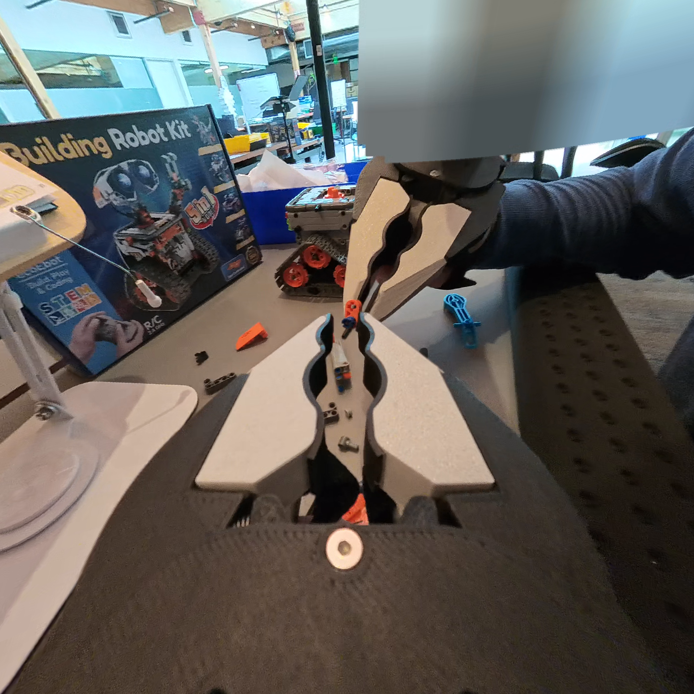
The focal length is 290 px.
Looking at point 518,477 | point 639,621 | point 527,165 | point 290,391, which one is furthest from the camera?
point 527,165

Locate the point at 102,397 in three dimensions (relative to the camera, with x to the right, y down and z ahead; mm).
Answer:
(-254, 52, 302)

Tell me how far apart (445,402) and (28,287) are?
38.4cm

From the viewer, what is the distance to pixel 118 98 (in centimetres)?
499.5

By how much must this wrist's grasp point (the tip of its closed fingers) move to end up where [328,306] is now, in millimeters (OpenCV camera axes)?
(-25, -40, 245)

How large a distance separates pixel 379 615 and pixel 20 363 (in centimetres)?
33.2

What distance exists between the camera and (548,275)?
0.352 meters

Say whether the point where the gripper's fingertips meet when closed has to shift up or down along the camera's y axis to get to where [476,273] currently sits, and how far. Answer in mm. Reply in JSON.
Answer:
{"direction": "up", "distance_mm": 90}

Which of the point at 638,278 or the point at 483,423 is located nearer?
the point at 483,423

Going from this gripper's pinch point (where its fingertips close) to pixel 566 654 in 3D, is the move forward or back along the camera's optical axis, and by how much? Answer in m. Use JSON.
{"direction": "back", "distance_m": 0.113}

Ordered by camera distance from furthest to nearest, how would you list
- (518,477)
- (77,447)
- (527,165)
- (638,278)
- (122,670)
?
(527,165) → (638,278) → (77,447) → (518,477) → (122,670)

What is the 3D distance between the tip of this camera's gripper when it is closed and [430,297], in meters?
0.263

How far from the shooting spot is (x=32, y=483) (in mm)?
224

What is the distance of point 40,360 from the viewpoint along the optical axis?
0.236 meters

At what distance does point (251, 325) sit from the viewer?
0.383 m

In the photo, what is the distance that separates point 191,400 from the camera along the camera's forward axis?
28.5cm

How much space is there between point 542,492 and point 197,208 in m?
0.480

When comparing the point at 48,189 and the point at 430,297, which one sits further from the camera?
the point at 430,297

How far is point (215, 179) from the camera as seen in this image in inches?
16.72

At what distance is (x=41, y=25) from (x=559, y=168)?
7.161 meters

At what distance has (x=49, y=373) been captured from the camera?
0.248 m

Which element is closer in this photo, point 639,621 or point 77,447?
point 639,621

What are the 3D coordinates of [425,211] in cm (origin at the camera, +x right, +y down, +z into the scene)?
(4.9, -8.4, 18.1)

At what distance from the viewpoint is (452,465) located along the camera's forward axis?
67 mm

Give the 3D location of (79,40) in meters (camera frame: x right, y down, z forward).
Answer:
(-4.171, -4.780, 4.538)

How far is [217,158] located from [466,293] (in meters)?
0.401

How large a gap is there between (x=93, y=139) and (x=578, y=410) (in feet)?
1.653
